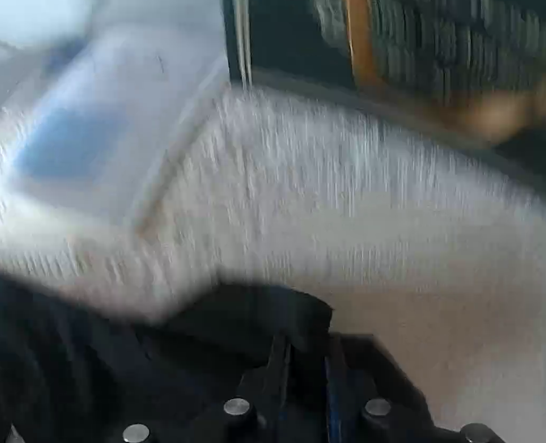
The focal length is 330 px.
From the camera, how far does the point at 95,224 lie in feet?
0.846

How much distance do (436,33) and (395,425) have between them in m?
0.157

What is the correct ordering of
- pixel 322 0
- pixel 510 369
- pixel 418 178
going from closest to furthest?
1. pixel 322 0
2. pixel 510 369
3. pixel 418 178

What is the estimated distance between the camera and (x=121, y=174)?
291 millimetres

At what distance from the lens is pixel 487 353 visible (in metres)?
0.171

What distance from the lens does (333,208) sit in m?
0.257

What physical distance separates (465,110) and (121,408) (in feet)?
0.911

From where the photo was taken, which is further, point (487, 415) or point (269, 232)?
point (269, 232)

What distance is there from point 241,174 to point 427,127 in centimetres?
17.0

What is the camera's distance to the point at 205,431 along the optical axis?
6.4 centimetres

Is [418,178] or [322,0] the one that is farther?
[418,178]

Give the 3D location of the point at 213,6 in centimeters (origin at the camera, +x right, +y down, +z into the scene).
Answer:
(-8.9, -30.6, 38.2)

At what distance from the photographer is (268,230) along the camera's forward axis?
0.827 ft

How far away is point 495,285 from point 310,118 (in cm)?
23.1

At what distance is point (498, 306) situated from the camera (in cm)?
19.0

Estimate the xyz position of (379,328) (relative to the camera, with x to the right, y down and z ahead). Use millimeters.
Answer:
(69, 69, 195)

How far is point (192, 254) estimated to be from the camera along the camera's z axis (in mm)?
242

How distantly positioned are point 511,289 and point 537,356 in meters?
0.057

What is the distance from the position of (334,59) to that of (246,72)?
54 mm

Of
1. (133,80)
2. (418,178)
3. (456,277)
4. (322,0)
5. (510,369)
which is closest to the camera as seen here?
(322,0)

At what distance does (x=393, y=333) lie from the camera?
0.629 ft

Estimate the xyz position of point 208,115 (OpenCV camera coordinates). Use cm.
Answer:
(-7.2, -11.8, 34.3)

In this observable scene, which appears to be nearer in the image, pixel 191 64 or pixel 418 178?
pixel 418 178
